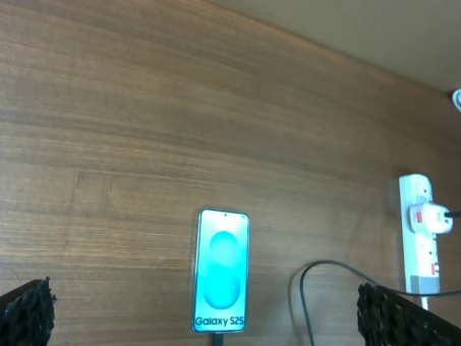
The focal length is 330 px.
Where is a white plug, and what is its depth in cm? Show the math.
Location: (429, 222)
Endpoints: (429, 202), (432, 234)
Span in pixels = sqrt((432 - 429)^2 + (234 - 202)^2) = 32 px
Physical span ≈ 5.1 cm
Depth = focal length * physical span / span in pixels = 330 * 5.1 / 32 = 52.6 cm
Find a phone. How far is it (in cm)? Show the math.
Location: (224, 225)
Endpoints: (218, 332), (224, 211)
Span in pixels = sqrt((224 - 218)^2 + (332 - 211)^2) = 121 px
Physical span ≈ 14.5 cm
Depth = focal length * physical span / span in pixels = 330 * 14.5 / 121 = 39.5 cm
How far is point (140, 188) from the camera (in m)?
0.394
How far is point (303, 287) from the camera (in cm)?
46.1
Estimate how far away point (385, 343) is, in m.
0.086
